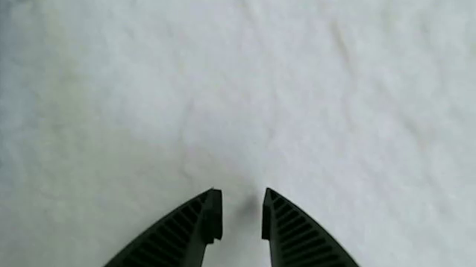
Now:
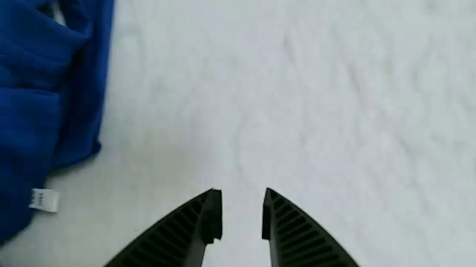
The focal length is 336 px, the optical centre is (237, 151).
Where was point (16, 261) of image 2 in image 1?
out of view
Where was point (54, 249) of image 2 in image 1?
out of view
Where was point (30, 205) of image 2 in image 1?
out of view
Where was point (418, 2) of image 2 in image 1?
out of view
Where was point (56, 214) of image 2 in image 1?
out of view
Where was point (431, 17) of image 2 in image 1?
out of view
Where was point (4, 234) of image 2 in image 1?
out of view
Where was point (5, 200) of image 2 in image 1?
out of view
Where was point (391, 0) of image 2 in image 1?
out of view
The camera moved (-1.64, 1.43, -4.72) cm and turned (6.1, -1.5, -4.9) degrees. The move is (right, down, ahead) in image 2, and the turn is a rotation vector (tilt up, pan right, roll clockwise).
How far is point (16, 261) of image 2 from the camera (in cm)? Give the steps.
Match in image 1: out of view, so can't triangulate
Depth ≈ 19.5 cm
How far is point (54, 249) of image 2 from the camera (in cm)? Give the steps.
Match in image 1: out of view, so can't triangulate
Depth ≈ 19.3 cm
